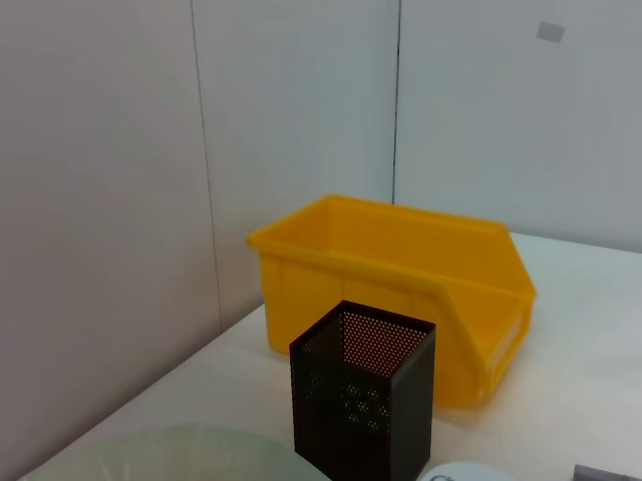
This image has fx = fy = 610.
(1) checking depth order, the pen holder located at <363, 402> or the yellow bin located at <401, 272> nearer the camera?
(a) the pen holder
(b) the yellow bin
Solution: (a) the pen holder
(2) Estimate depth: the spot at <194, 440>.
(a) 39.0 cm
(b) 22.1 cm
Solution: (a) 39.0 cm
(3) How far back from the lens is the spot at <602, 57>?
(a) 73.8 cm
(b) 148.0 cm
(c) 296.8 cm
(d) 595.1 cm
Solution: (a) 73.8 cm
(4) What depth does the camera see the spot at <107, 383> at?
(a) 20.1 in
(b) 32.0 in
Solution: (a) 20.1 in
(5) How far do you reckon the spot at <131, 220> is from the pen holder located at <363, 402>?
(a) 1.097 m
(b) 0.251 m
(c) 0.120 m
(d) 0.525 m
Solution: (b) 0.251 m
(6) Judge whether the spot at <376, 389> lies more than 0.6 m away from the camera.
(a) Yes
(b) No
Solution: (b) No
